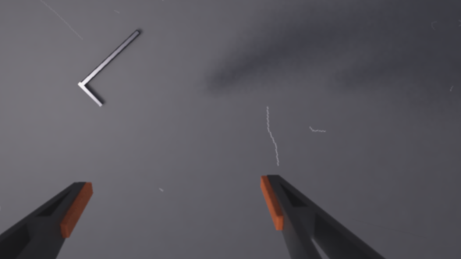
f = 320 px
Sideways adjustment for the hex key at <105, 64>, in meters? 0.047 m left
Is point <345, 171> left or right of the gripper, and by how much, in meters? 0.106 m right
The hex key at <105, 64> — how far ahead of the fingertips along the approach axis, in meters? 0.079 m
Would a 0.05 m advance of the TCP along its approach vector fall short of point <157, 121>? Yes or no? yes
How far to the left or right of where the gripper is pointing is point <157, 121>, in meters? 0.017 m left
